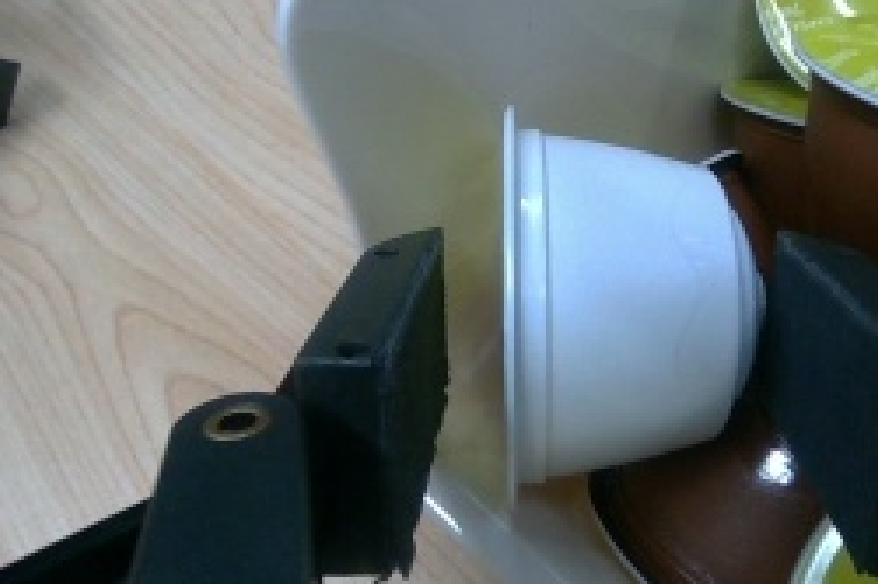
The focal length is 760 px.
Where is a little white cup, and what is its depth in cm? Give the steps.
Position in the image: (631, 302)
Endpoints: (505, 297), (760, 297)
Apparent size = 760 - 505 = 255 px
True size ≈ 2.7 cm
Distance from the camera = focal length * true size / apparent size = 760 * 2.7 / 255 = 8.0 cm
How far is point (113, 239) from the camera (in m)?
0.21
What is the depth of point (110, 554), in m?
0.06
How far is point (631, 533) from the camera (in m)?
0.11
